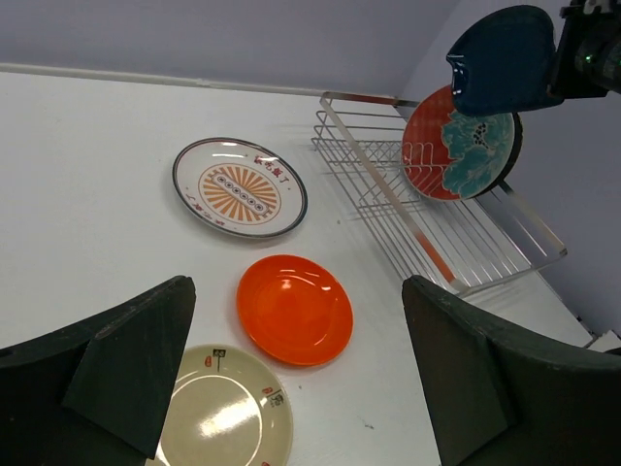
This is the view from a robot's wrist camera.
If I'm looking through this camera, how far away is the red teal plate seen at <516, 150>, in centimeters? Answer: 62.7 centimeters.
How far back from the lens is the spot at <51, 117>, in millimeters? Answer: 513 millimeters.
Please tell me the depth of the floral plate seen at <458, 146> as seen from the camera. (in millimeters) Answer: 699 millimeters.
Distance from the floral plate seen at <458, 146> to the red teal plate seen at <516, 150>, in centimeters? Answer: 10.4 centimeters.
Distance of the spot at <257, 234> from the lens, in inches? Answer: 20.7 inches.
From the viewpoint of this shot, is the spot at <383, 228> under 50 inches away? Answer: Yes.
